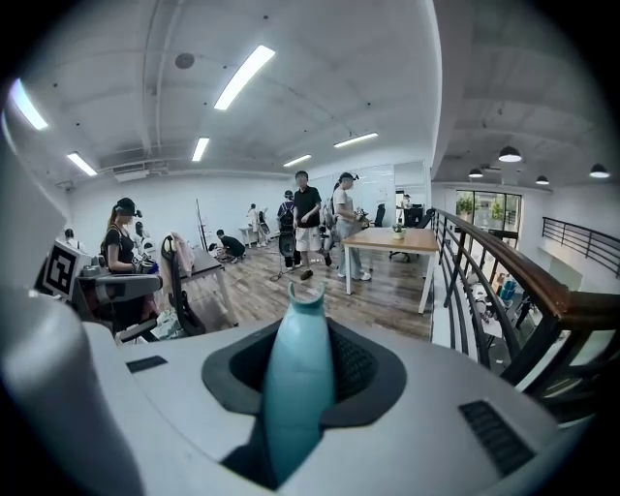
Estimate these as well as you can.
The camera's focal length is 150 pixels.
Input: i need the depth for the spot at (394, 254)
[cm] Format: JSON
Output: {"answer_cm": 295.5}
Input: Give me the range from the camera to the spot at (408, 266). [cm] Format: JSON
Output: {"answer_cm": 235.2}
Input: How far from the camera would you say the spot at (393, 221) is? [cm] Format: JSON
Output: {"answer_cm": 405.5}
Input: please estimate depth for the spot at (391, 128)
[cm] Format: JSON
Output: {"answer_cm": 325.7}
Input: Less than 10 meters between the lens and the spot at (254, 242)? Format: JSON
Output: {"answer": true}
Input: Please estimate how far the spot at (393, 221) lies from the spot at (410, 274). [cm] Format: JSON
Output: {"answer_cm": 247.9}
